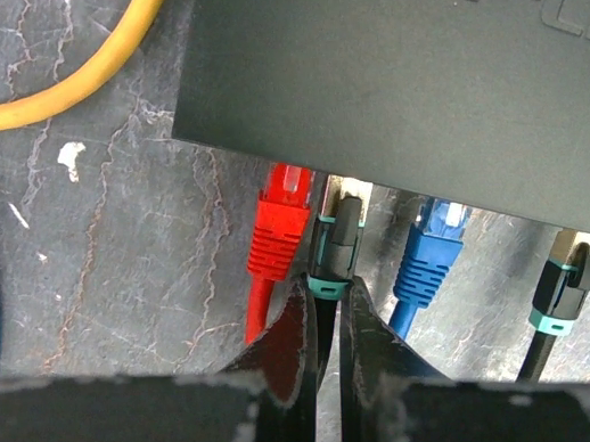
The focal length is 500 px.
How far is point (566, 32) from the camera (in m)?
0.109
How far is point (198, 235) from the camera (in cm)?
14.2
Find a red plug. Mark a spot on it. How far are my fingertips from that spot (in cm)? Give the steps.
Where the fingertips would meet: at (331, 285), depth ≈ 14.9 cm
Red plug: at (281, 202), depth ≈ 12.3 cm
Ahead = object depth − fingertip depth = 12.3 − 14.9 = -2.6 cm
Right of the fingertips ≈ -1.2 cm
Down from the fingertips ≈ -2.4 cm
Total distance = √(ahead² + right² + down²) = √((-2.6)² + (-1.2)² + (-2.4)²) = 3.7 cm
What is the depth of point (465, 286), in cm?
16.0
